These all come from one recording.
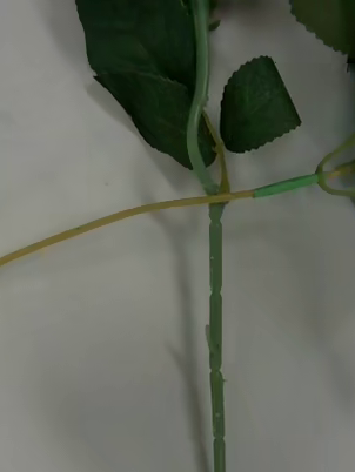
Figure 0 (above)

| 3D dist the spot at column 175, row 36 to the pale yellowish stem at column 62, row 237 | 3.5 in |
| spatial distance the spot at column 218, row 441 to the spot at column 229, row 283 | 2.9 in |
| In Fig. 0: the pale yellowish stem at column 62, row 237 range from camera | 7.4 in |
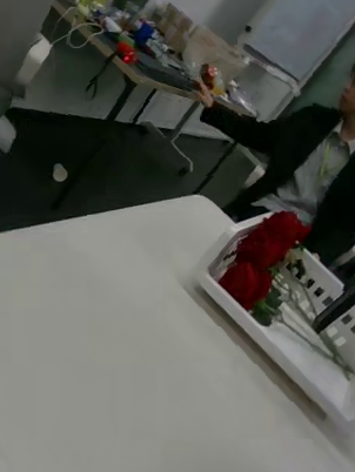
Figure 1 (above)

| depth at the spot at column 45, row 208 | 82.0 in |
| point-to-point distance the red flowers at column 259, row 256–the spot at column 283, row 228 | 3.3 in |
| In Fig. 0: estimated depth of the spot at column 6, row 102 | 7.2 in |
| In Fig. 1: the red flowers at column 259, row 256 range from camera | 31.6 in |
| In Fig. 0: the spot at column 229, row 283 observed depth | 8.6 in |
